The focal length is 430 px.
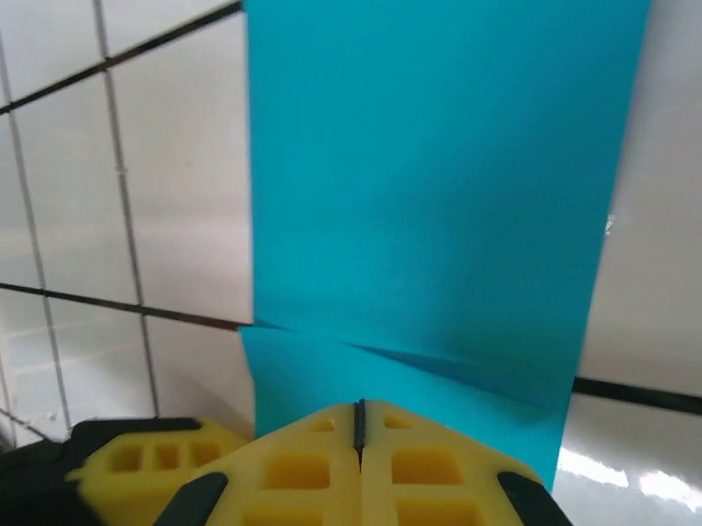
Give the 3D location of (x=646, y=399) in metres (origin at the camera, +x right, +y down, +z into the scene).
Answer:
(0.059, 0.026, 0.085)

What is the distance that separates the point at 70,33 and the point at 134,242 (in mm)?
92

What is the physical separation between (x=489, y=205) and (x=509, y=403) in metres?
0.05

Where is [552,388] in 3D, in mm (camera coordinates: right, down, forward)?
(44, 26, 94)

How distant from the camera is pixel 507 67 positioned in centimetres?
8.8

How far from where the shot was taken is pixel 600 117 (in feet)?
0.27

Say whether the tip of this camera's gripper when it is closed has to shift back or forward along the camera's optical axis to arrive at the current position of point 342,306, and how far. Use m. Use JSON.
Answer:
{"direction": "forward", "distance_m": 0.030}

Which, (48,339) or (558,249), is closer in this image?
(558,249)

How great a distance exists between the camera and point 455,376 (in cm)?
10.7

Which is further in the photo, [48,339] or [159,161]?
[48,339]

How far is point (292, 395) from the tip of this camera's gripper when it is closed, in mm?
54

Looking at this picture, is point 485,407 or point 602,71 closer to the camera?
point 602,71

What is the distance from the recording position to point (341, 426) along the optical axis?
3.06 inches

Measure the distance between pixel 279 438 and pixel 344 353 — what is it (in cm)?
5.3

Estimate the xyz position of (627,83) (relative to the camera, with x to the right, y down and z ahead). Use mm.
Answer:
(50, -33, 77)

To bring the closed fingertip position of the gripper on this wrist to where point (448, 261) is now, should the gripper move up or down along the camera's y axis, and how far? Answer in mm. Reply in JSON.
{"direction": "up", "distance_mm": 36}

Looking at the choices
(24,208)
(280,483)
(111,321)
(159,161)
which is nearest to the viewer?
(280,483)

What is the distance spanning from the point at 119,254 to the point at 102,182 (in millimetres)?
32

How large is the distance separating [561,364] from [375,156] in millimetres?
65

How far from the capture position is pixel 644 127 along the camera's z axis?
78 millimetres

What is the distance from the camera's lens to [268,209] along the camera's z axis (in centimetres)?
13.3

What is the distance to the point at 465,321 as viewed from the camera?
103mm

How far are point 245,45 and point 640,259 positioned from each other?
11.7 centimetres

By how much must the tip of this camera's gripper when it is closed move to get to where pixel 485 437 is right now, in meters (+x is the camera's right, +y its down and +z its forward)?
(0.031, 0.007, 0.012)

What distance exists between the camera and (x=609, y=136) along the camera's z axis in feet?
0.26

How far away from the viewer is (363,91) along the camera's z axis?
108mm

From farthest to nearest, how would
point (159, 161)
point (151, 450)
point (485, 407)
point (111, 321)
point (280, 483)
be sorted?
point (111, 321), point (159, 161), point (151, 450), point (485, 407), point (280, 483)
